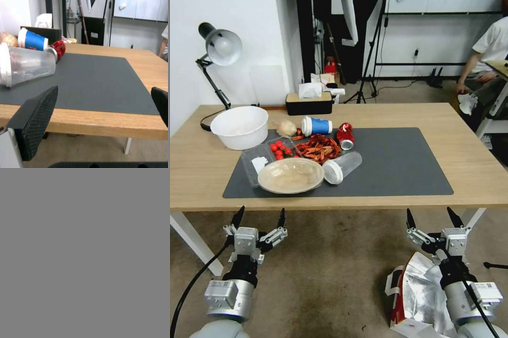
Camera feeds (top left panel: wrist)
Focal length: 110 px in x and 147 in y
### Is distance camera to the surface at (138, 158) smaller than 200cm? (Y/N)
Y

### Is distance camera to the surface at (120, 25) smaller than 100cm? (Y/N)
N

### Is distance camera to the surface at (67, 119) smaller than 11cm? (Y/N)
N

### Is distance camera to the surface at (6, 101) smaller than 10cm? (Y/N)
N

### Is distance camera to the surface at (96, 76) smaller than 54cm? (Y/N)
Y

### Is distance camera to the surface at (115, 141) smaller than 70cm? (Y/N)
N

